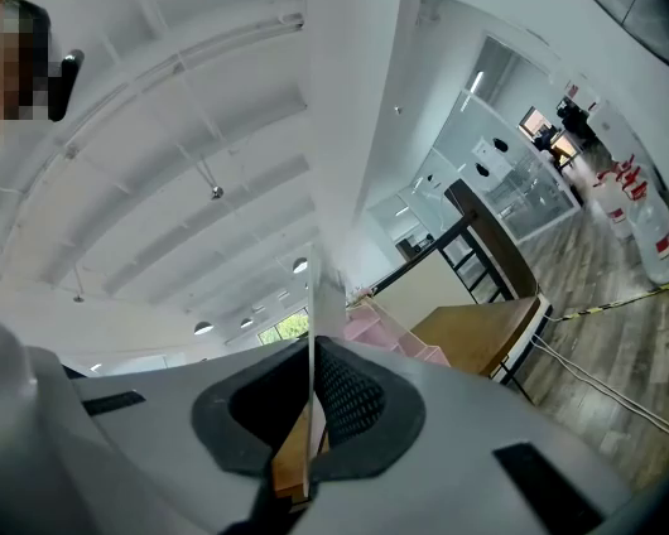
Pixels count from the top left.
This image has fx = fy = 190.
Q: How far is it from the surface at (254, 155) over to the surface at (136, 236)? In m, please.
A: Around 2.499 m.
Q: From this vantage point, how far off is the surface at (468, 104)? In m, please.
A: It's roughly 1.958 m from the lens.
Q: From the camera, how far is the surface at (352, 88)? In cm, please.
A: 138.6 cm or so.
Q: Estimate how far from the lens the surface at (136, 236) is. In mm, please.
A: About 2229 mm.
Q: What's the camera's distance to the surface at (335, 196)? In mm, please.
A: It's 3417 mm away.
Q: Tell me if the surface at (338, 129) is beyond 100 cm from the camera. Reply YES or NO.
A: YES.
